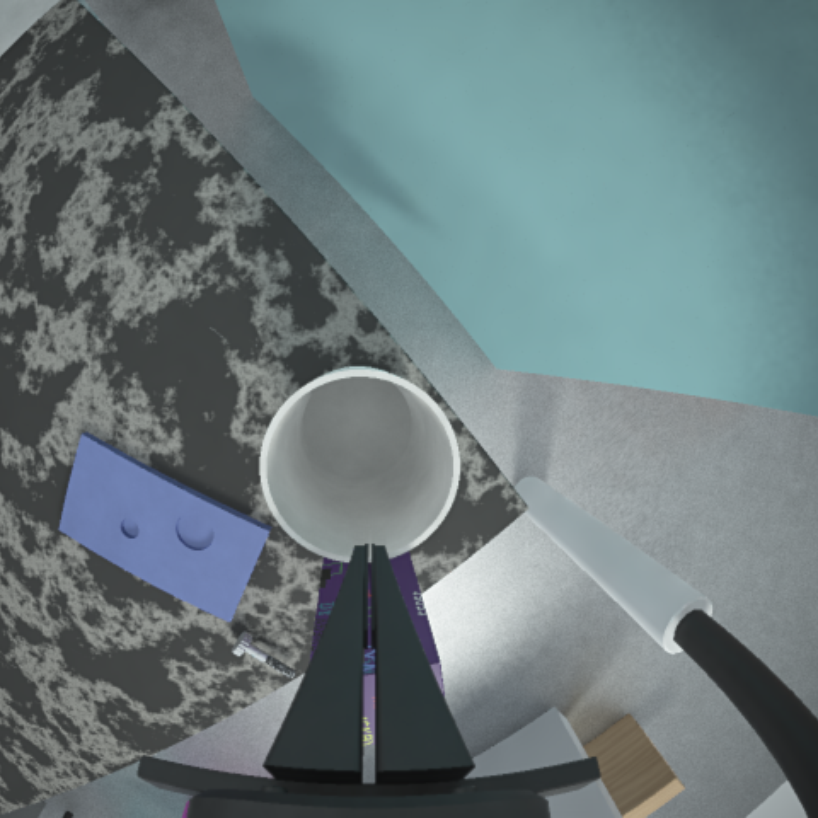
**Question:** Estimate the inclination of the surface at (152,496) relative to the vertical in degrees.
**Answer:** 90°.

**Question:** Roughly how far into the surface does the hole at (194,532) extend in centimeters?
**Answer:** 0.6 centimetres.

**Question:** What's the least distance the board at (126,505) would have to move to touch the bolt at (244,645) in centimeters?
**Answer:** 1.9 centimetres.

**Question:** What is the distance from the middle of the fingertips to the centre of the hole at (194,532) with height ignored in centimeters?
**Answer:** 19.6 centimetres.

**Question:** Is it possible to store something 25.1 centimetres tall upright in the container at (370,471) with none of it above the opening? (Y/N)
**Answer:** N.

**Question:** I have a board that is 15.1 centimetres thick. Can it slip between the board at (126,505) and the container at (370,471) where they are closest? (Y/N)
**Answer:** N.

